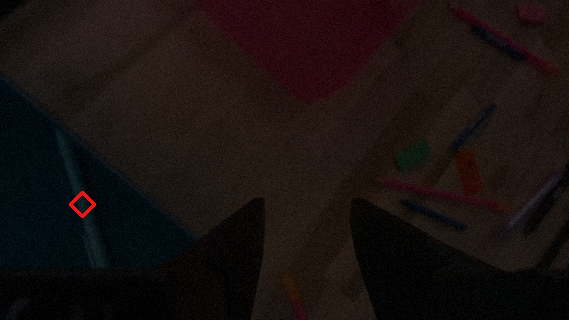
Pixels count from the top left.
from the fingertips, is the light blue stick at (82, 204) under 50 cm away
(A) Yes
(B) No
A
